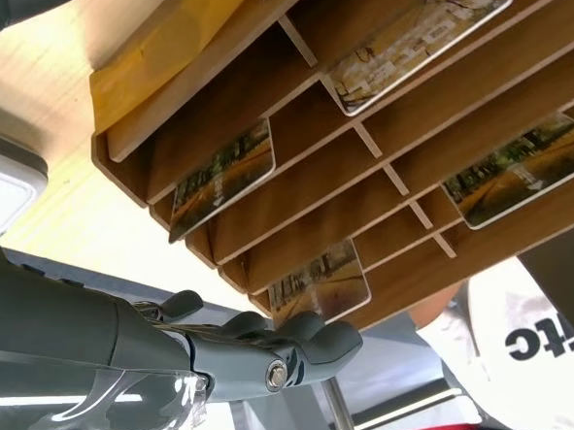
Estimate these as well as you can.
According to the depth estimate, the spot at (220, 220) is 22.5 centimetres from the camera.
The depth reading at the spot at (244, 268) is 24.1 centimetres.
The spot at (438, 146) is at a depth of 19.9 centimetres.
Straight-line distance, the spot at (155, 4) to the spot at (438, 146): 15.0 centimetres.
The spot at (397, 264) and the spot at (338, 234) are 5.1 centimetres apart.
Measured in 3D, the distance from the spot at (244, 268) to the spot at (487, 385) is 89.8 centimetres.
